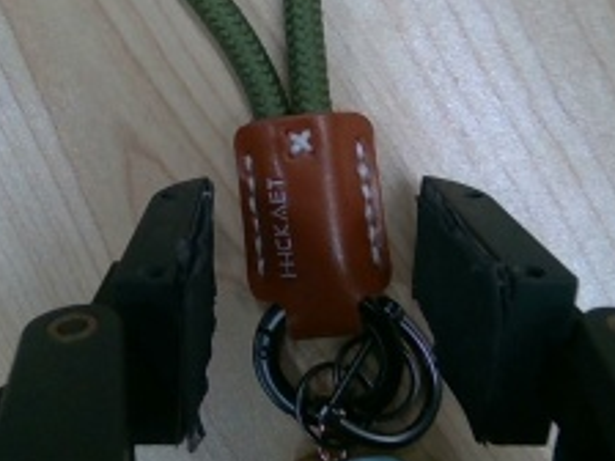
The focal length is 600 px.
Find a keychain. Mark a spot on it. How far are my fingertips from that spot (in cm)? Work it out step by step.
Where the fingertips would meet: pixel (312, 226), depth ≈ 11.2 cm
Keychain: pixel (361, 402), depth ≈ 10.9 cm
Forward = object depth - fingertip depth = 10.9 - 11.2 = -0.3 cm
Right of the fingertips ≈ 0.9 cm
Down from the fingertips ≈ 3.2 cm
Straight-line distance = √(forward² + right² + down²) = √((-0.3)² + 0.9² + 3.2²) = 3.3 cm
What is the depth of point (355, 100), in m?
0.11
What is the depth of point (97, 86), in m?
0.12
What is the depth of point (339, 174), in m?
0.10
